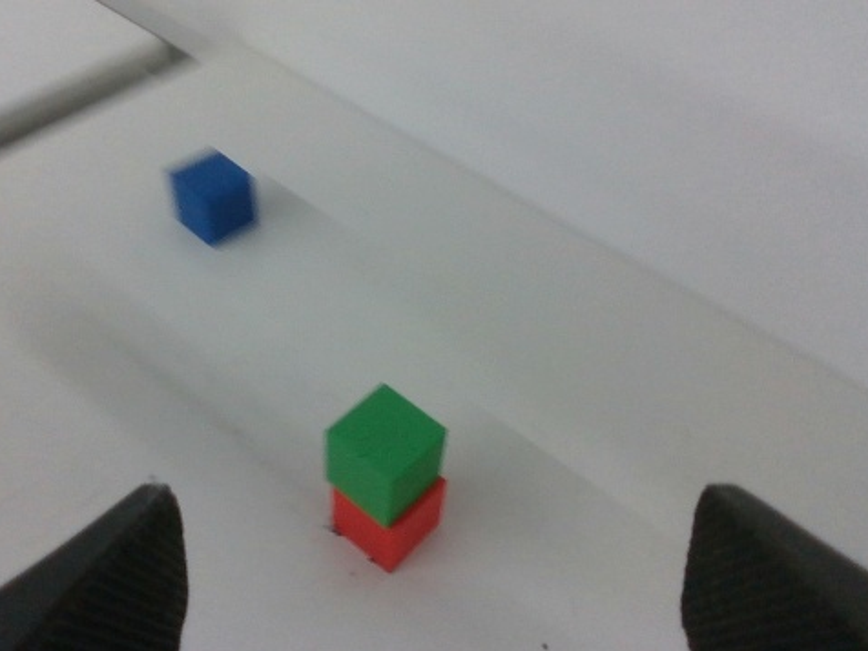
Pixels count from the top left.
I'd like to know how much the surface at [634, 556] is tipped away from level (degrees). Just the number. 0
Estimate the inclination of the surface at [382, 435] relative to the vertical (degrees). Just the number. 89
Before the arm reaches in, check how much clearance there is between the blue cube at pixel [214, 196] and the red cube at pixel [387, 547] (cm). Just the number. 27.3
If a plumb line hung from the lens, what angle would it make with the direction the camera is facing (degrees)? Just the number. 41
